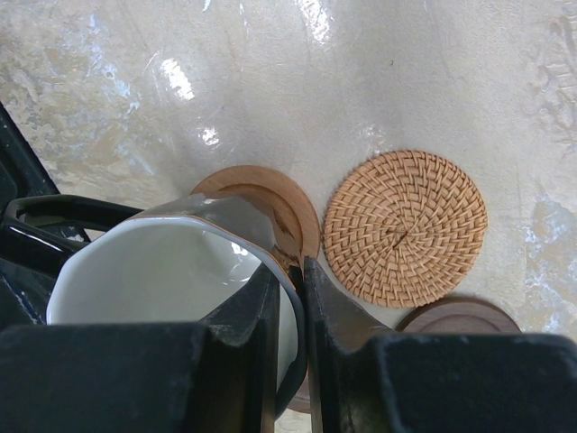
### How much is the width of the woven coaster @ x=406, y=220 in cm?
About 9.6 cm.

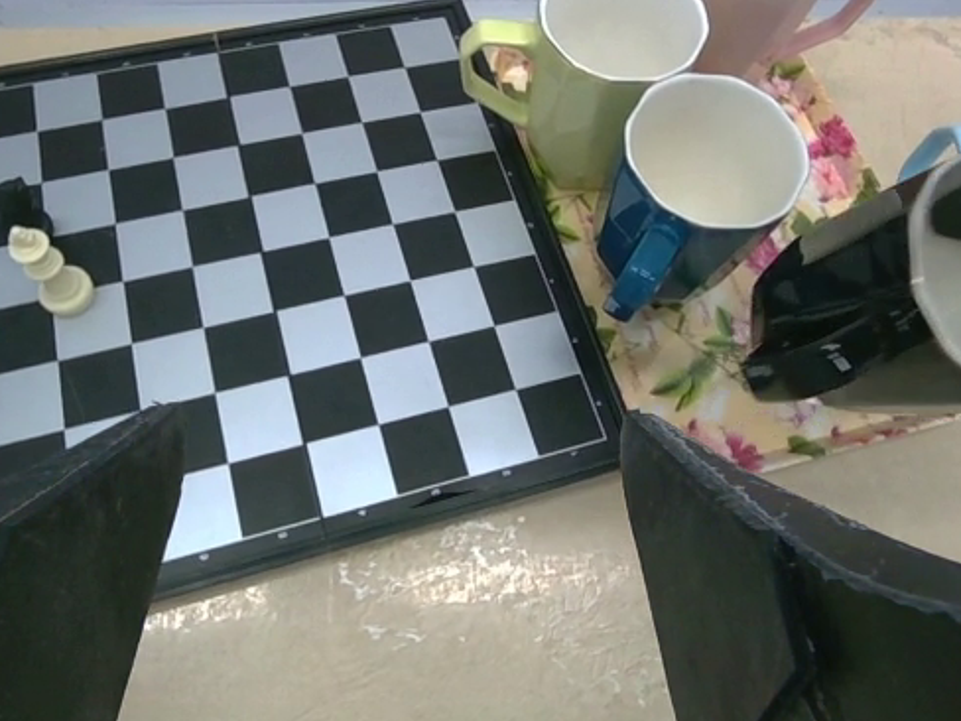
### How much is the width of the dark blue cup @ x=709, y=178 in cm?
About 7.1 cm.

